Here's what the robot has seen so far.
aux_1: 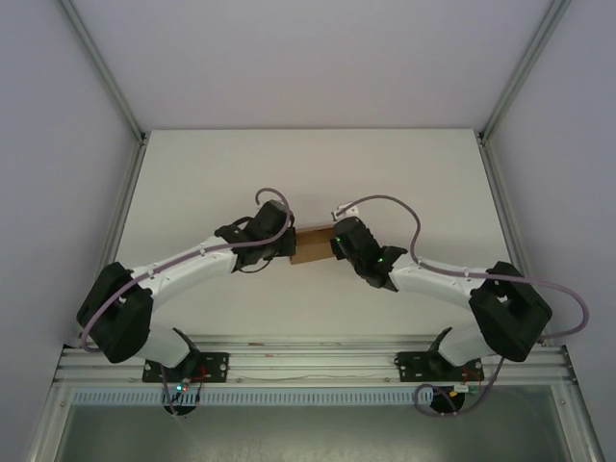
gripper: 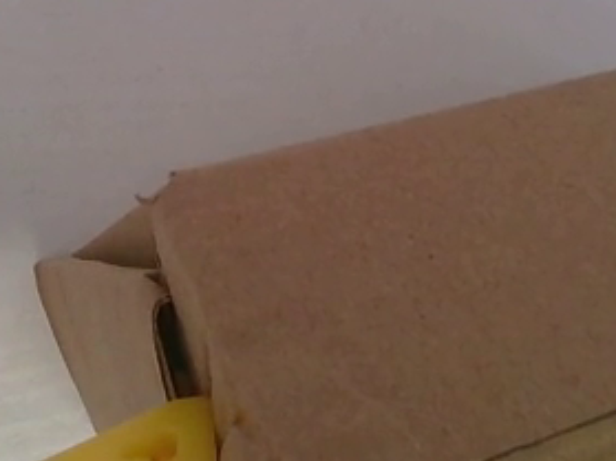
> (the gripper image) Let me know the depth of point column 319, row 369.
8.6 centimeters
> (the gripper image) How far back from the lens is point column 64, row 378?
18.1 centimeters
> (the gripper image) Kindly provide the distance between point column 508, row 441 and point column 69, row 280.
9.2 centimeters
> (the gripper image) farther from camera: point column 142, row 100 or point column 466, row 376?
point column 142, row 100
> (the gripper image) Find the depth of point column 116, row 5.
18.3 centimeters
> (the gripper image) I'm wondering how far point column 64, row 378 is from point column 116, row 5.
8.0 centimeters
